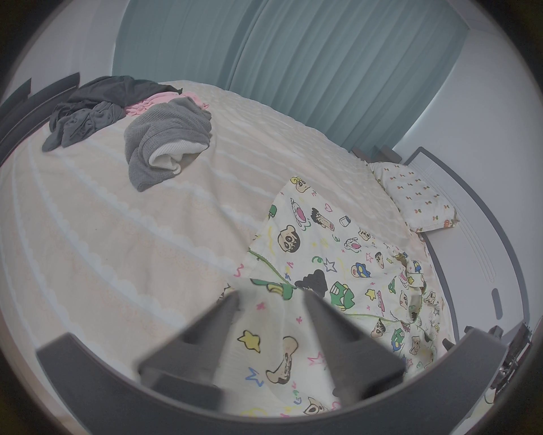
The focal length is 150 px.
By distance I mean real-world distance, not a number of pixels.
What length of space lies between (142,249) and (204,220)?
0.271 ft

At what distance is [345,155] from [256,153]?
30.61 inches

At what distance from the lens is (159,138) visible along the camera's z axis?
0.162 m

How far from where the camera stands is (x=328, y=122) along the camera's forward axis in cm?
112.7

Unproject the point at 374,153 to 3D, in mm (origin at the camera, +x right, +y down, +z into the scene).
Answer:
(1082, -664, 1249)

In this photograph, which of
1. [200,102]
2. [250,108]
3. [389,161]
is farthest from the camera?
[389,161]

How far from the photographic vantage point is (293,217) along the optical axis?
0.242m

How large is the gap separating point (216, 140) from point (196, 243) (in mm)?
276

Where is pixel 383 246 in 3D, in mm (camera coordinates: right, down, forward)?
(289, 73, 312)

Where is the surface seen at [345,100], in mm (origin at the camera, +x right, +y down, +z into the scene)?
(642, -995, 960)

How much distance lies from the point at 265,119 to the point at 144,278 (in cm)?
75.9

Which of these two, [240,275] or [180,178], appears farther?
[180,178]

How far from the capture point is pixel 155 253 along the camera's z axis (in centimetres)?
13.3

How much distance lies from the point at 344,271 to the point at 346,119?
1.409m

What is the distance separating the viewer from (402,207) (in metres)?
0.625

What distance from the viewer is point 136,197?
0.160 m

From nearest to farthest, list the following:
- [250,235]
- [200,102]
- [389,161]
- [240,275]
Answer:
[240,275] < [250,235] < [200,102] < [389,161]

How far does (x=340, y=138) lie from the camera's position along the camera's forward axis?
1.222 meters

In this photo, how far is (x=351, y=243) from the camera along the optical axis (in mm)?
275

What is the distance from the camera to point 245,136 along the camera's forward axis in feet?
1.316

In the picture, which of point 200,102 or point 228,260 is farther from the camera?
point 200,102

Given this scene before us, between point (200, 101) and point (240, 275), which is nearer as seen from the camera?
point (240, 275)

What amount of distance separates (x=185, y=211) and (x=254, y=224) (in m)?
0.096
